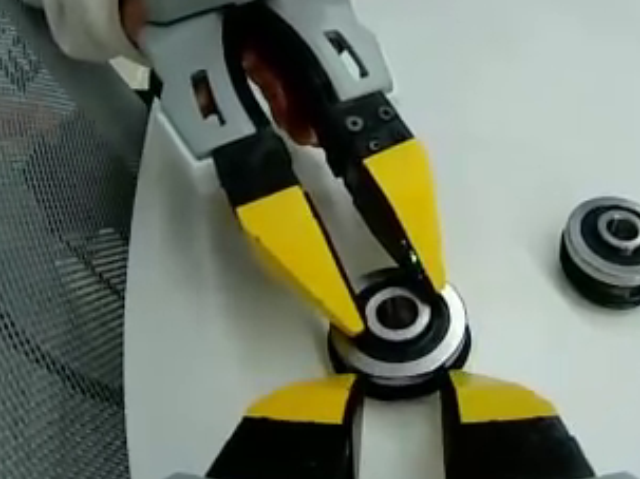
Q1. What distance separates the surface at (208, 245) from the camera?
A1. Approximately 19.3 cm

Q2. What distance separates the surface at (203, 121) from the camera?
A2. Approximately 13.6 cm

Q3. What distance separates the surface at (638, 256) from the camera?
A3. Approximately 12.4 cm

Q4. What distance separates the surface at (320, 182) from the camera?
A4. Approximately 21.0 cm

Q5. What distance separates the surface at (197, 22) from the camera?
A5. Approximately 14.4 cm

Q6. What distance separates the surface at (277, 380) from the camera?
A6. Approximately 14.2 cm

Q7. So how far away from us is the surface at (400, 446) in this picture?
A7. Approximately 12.0 cm

